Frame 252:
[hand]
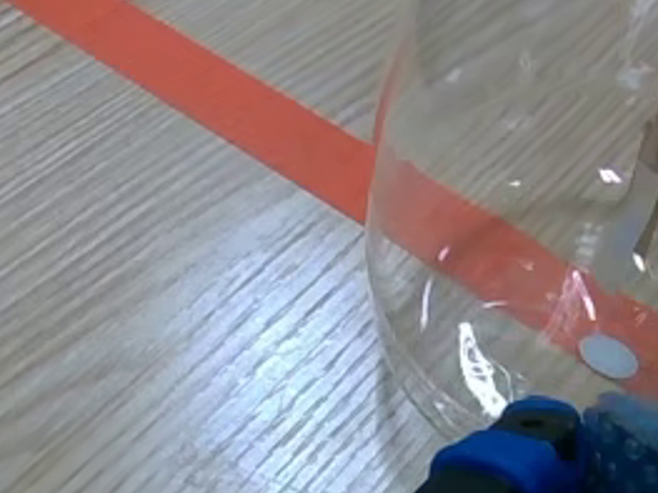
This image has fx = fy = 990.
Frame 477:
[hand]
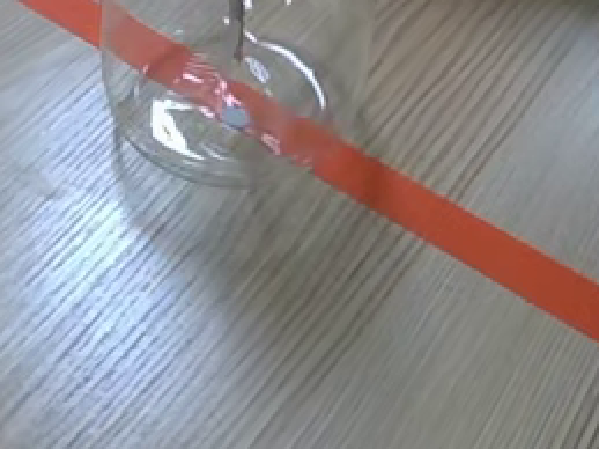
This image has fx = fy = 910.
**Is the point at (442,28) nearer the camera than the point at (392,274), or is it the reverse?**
The point at (392,274)

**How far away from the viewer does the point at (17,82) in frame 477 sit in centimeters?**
34.3 cm

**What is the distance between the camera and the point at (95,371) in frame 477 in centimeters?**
28.3 cm

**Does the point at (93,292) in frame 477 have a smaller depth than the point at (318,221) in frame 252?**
No

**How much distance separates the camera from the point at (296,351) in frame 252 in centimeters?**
19.5 cm

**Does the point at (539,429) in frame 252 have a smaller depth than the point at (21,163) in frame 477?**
Yes

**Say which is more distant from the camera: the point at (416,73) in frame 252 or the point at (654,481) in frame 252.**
The point at (416,73) in frame 252

